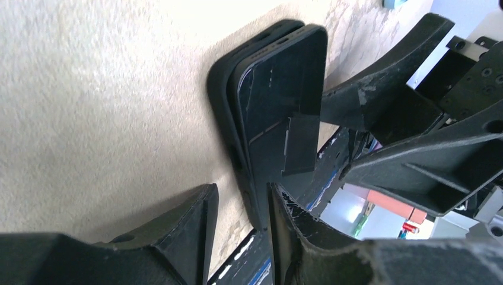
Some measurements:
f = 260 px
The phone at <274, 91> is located 6 centimetres from the end effector's fingertips.
